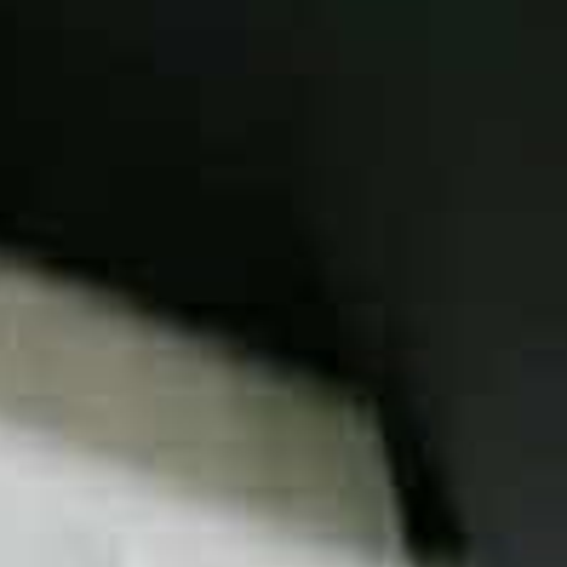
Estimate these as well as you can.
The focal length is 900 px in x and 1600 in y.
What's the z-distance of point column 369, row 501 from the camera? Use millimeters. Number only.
152
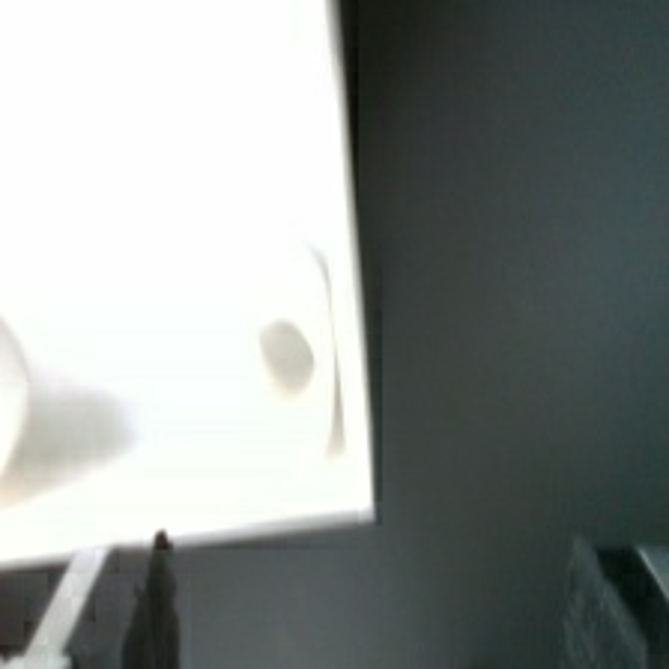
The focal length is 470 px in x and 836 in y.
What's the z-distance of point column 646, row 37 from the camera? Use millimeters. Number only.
145
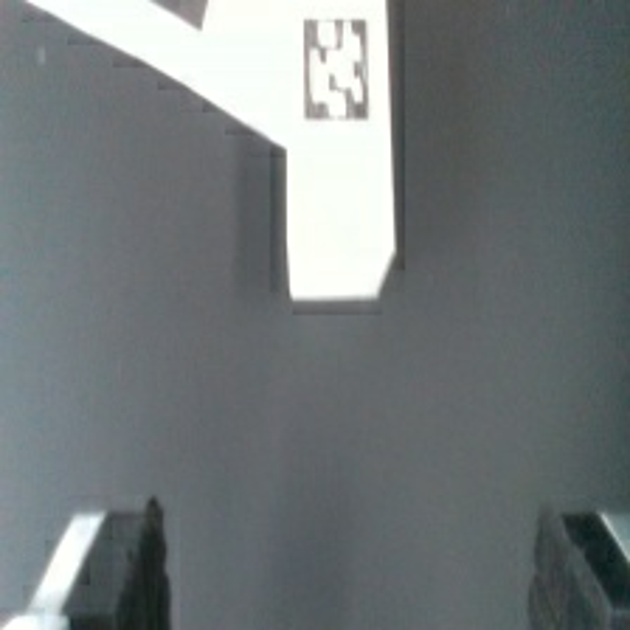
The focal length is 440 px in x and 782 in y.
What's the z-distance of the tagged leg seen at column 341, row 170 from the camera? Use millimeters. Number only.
128
